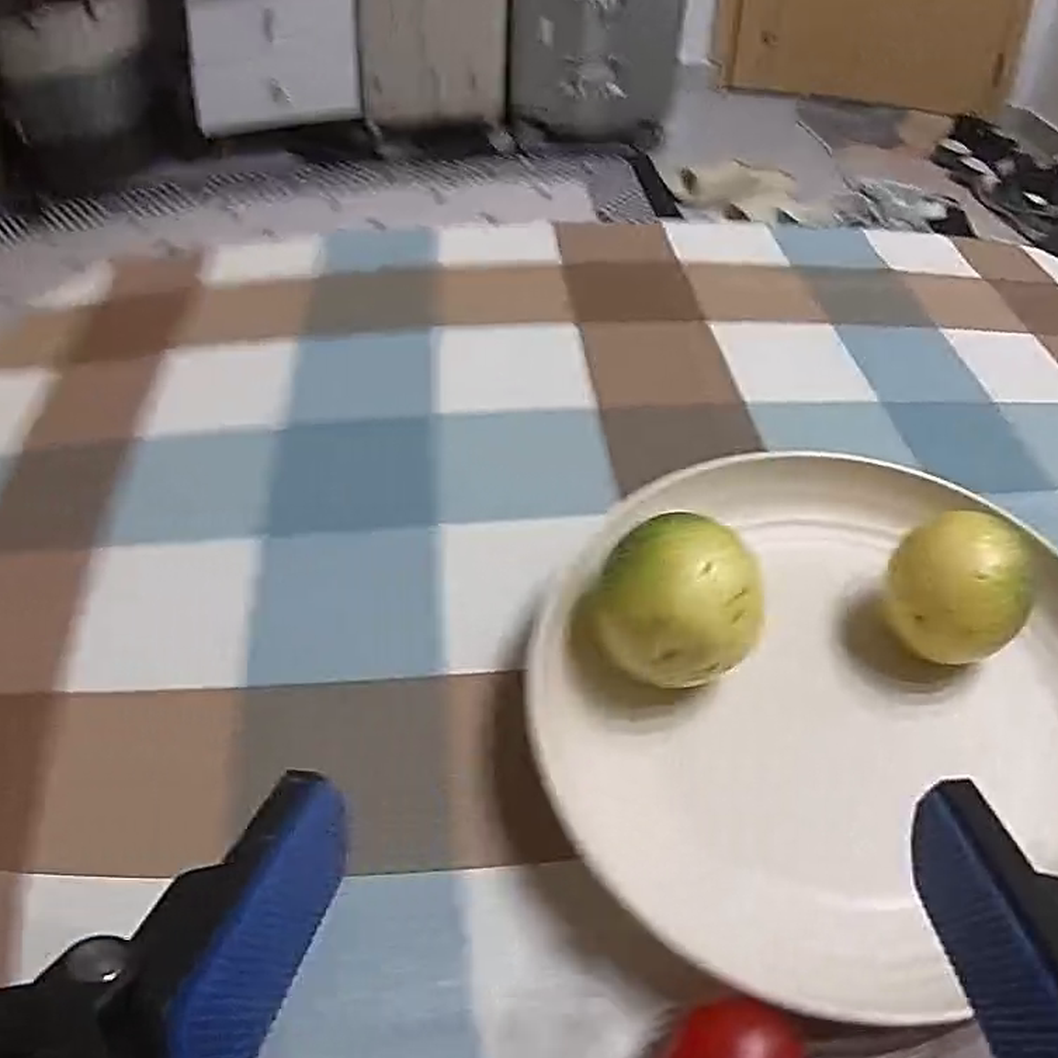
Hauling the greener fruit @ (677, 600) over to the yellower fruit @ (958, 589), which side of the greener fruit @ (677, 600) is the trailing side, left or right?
left
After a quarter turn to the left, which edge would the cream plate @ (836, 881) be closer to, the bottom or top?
top
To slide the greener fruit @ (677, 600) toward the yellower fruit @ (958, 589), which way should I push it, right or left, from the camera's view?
right
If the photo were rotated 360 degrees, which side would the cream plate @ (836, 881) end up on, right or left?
right
